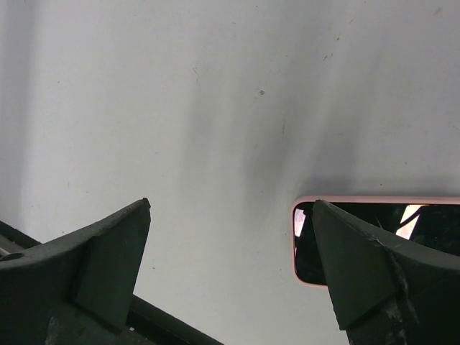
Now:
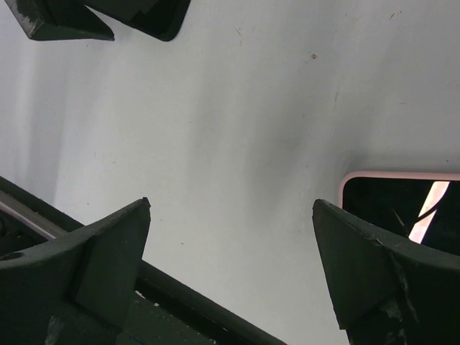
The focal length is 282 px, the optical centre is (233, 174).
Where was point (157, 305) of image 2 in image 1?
[132, 329]
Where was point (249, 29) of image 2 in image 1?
[204, 67]
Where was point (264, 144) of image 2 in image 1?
[223, 172]
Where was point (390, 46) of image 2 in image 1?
[326, 83]
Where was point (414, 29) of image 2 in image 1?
[345, 69]
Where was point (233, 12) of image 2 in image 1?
[190, 52]
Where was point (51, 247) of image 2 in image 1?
on the gripper
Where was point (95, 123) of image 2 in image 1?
[67, 155]
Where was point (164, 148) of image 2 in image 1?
[133, 177]
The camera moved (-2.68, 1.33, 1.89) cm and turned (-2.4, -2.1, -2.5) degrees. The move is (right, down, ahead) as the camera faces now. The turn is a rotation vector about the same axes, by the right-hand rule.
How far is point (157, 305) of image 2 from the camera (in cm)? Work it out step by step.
In image 1: (132, 329)
Lens distortion: small
Without the rotation = (132, 329) rotated by (2.4, 2.1, 2.5) degrees = (139, 308)
Parallax in x = 139 - 157 = -18 px
Pixels from centre = 139 - 233 = -94 px
Depth = (focal length * move right - pixels from centre * move ahead) / parallax = (282 * (-2.68) - (-94) * 1.89) / (-18) = (-755.76 - (-177.66)) / (-18) = -578.1 / (-18) = 32.1 cm
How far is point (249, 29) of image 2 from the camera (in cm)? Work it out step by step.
In image 1: (204, 67)
Lens distortion: small
Without the rotation = (204, 67) rotated by (2.4, 2.1, 2.5) degrees = (219, 53)
Parallax in x = 219 - 249 = -30 px
Pixels from centre = 219 - 233 = -14 px
Depth = (focal length * move right - pixels from centre * move ahead) / parallax = (282 * (-2.68) - (-14) * 1.89) / (-30) = (-755.76 - (-26.46)) / (-30) = -729.3 / (-30) = 24.3 cm
